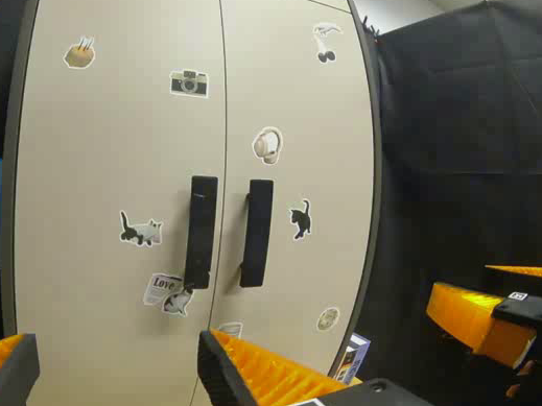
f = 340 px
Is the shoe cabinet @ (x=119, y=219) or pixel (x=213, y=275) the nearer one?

shoe cabinet @ (x=119, y=219)

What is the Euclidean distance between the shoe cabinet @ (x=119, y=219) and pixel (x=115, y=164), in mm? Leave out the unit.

73

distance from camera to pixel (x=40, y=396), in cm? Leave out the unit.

31.9

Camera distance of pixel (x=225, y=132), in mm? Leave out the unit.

400

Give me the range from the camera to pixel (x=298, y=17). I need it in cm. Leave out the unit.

45.0

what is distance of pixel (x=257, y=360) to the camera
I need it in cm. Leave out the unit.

12.7

